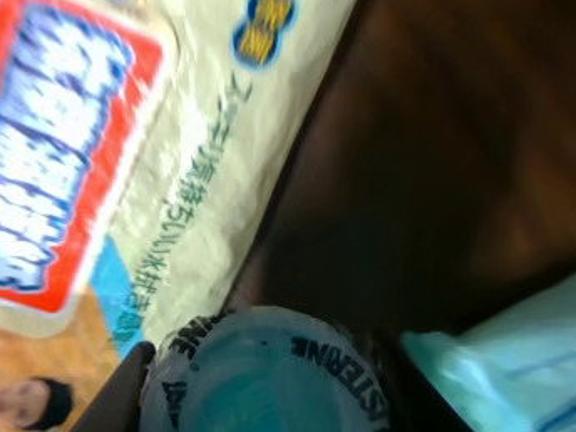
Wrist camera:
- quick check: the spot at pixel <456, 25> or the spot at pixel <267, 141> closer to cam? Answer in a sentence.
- The spot at pixel <267, 141> sits closer.
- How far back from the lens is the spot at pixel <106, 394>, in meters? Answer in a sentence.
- I'd say 0.072m.
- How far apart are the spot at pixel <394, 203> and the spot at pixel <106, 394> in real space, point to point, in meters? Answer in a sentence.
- They're about 0.128m apart.
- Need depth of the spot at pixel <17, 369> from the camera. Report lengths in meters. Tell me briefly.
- 0.156m from the camera.
